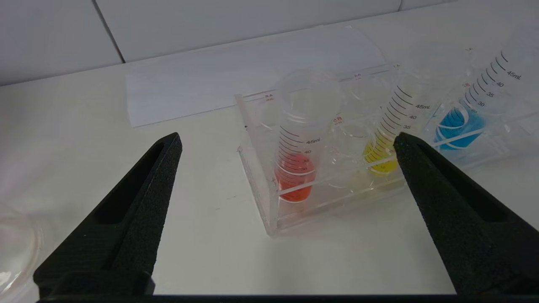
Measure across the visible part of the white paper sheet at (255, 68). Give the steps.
Real size ≈ 30.9 cm
Endpoints: (127, 96), (371, 43)
Size in the image = √((371 − 127)² + (96 − 43)²) = 250 px
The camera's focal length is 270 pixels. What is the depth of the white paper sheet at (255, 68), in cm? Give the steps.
Distance from the camera = focal length × real size ÷ size in the image = 270 × 30.9 ÷ 250 = 33.4 cm
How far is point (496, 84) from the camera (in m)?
0.176
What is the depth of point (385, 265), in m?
0.202
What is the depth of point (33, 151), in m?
0.257
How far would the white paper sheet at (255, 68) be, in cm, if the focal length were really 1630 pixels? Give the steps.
Distance from the camera = focal length × real size ÷ size in the image = 1630 × 30.9 ÷ 250 = 201.5 cm
